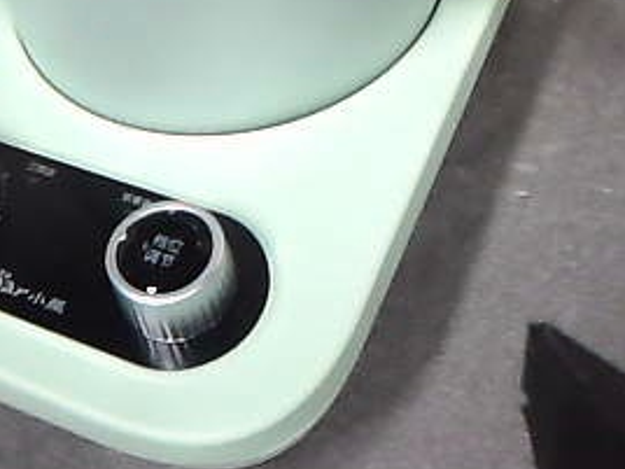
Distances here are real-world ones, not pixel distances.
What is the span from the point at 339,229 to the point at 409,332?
5.8cm

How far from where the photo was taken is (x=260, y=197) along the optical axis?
31.0cm

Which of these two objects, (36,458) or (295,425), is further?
(36,458)

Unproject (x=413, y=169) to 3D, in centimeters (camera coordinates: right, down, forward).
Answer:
(3.0, -1.9, 31.1)

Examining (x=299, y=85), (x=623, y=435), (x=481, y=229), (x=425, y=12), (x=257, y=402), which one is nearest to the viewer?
(x=623, y=435)

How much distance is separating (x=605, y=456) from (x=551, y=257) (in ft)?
0.845

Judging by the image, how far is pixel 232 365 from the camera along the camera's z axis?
0.280m

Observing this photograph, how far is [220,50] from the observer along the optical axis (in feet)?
0.958

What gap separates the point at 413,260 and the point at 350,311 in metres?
0.075

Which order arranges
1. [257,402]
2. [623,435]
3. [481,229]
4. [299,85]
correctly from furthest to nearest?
[481,229] → [299,85] → [257,402] → [623,435]

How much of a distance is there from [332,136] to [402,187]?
0.092 ft

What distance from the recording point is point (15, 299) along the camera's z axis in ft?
0.970

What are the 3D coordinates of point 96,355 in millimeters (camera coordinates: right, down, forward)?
(-58, 32, 284)

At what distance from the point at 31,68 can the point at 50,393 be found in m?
0.119

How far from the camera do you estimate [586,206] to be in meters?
0.364

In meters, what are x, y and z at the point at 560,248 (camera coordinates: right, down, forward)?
(0.081, 0.004, 0.356)

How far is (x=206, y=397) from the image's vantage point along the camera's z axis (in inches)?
10.85

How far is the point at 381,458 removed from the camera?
12.73 inches

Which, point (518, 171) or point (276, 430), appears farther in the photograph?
point (518, 171)

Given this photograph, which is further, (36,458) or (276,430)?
(36,458)

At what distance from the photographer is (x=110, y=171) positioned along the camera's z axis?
1.046 feet

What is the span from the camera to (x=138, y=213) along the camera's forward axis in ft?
0.939

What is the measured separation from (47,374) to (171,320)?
3.8 cm
